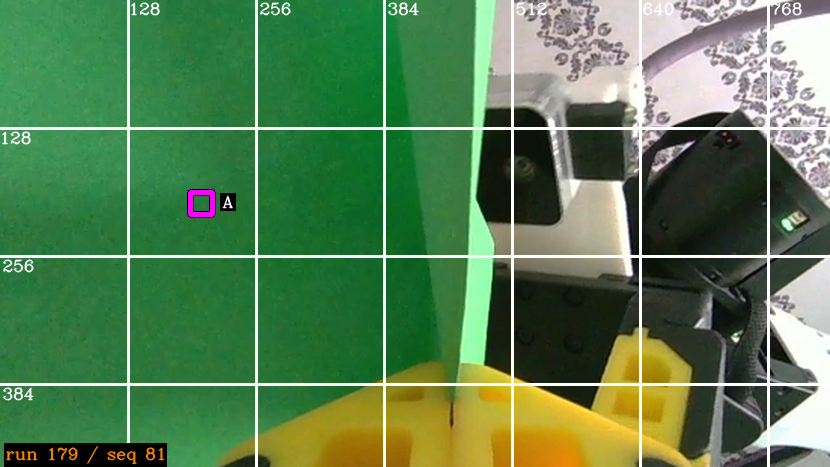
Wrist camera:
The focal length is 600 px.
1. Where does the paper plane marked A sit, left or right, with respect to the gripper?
left
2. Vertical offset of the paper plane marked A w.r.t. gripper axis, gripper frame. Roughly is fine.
up: 1 cm
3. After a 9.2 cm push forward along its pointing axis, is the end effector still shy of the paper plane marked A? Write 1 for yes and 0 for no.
0
